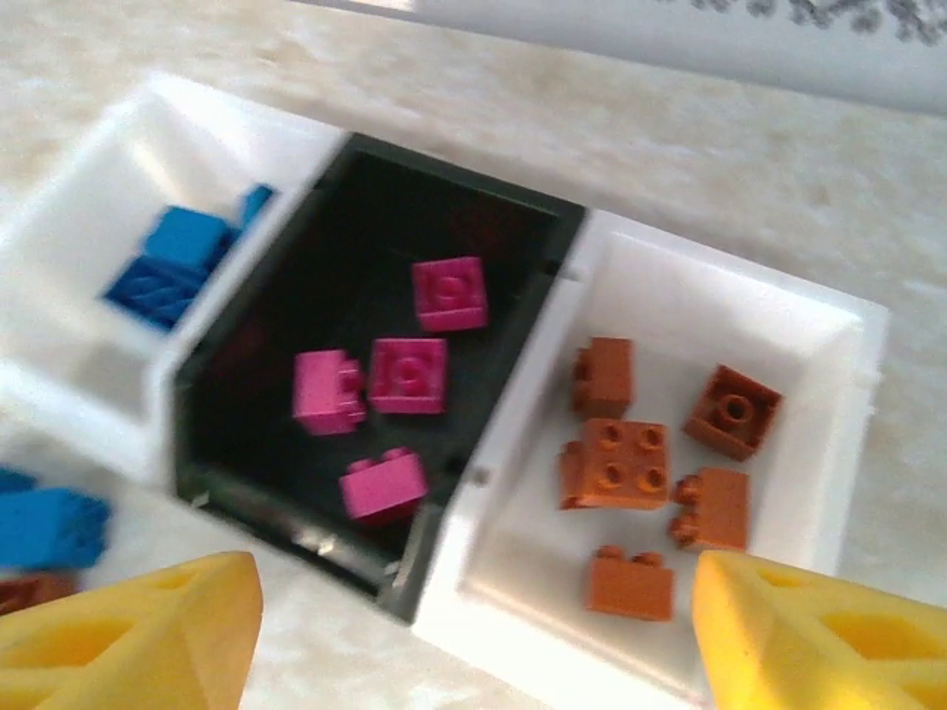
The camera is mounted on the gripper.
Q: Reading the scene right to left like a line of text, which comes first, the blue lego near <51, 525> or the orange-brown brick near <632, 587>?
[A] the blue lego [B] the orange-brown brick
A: [B] the orange-brown brick
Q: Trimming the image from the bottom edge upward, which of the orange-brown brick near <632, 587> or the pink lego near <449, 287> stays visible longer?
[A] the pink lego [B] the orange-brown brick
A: [A] the pink lego
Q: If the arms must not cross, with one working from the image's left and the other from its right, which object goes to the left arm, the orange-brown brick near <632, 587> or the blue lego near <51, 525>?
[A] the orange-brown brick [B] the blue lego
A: [B] the blue lego
